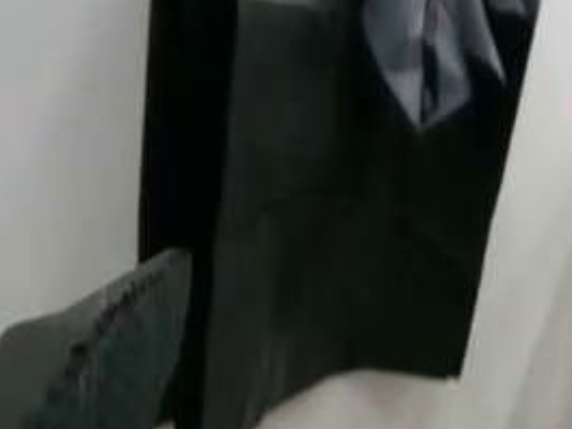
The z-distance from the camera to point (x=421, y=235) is 57.5 centimetres.
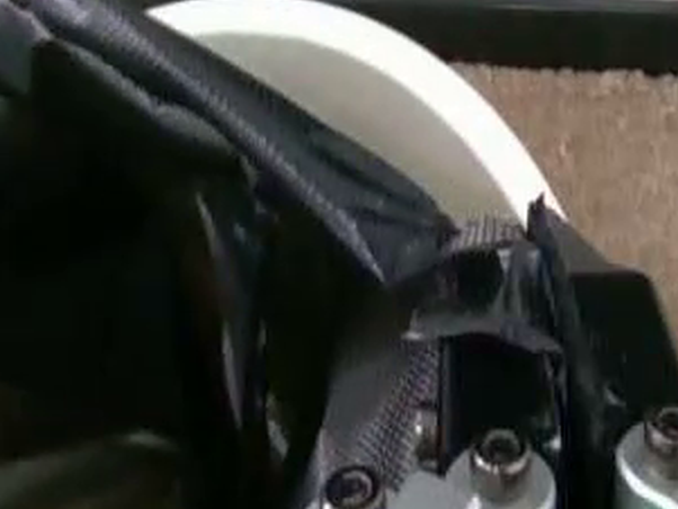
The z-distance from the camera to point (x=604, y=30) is 49.6 centimetres.
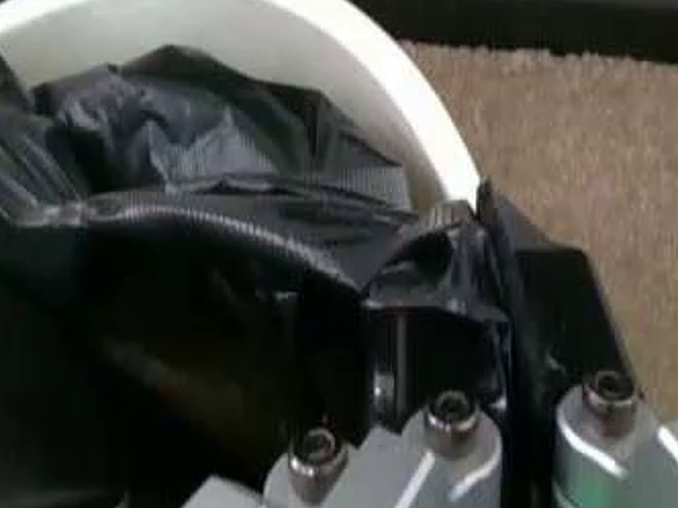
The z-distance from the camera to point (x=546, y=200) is 48.8 centimetres.
